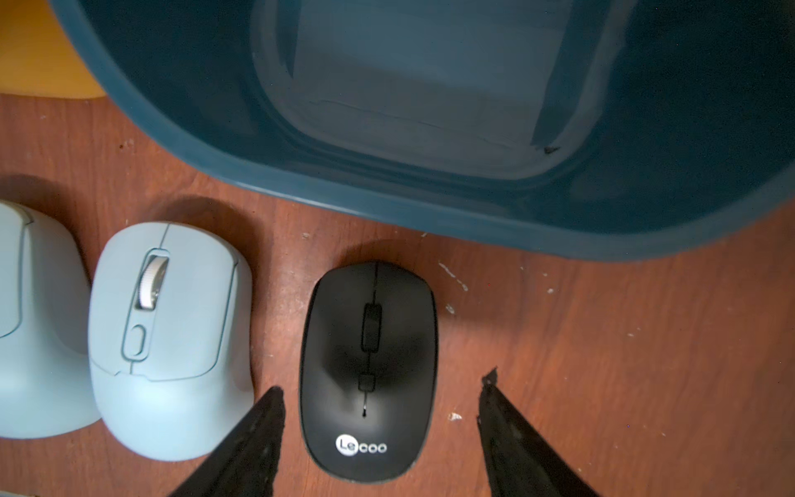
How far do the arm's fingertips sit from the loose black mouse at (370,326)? Approx. 2.7 cm
